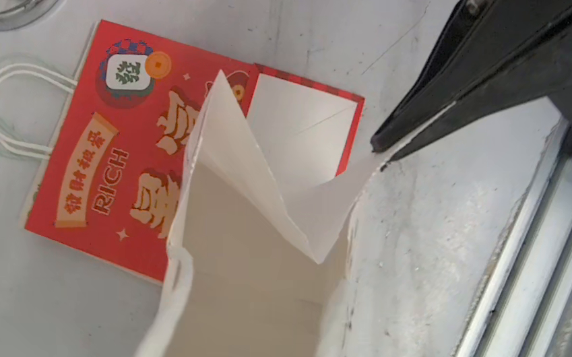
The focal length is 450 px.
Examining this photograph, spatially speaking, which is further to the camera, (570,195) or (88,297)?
(570,195)

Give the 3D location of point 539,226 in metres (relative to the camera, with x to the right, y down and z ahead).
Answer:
(0.209, 0.036, 0.451)

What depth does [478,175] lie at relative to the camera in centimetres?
45.3

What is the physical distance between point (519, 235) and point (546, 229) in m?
0.023

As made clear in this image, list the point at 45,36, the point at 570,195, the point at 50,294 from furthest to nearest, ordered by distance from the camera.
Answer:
1. the point at 570,195
2. the point at 45,36
3. the point at 50,294

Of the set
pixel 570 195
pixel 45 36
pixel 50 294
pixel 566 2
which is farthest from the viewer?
pixel 570 195

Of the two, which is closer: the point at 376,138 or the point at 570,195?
the point at 376,138

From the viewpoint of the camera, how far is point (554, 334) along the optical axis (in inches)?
17.21

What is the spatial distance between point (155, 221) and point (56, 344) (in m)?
0.136

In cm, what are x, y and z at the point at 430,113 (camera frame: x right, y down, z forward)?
(4.9, -2.3, 17.8)

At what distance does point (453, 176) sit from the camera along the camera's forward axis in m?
0.451

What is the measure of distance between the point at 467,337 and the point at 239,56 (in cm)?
30.3

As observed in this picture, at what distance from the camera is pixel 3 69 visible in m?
0.413

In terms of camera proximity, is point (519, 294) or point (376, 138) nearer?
point (376, 138)

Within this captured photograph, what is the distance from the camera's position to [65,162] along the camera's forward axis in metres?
0.397

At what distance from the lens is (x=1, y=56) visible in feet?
1.364

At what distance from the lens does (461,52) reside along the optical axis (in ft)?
0.561

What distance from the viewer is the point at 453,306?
0.431m

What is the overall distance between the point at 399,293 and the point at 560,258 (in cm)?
13.7

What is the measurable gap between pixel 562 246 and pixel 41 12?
526 millimetres

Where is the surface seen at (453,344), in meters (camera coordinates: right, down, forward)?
(0.131, 0.127, 0.427)

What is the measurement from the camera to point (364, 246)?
431mm

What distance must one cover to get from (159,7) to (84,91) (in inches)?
4.50
